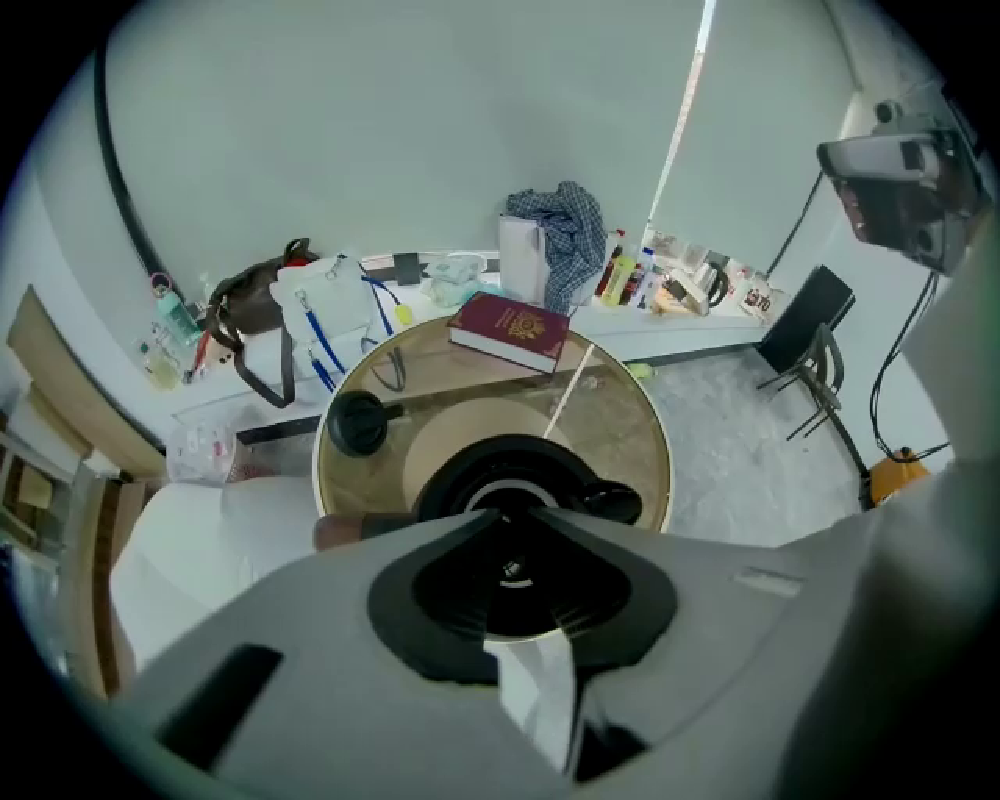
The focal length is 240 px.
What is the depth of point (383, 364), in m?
0.451
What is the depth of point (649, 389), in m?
1.108
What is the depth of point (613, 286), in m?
0.728
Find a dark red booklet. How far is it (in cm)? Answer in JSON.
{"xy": [508, 330], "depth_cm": 45.6}
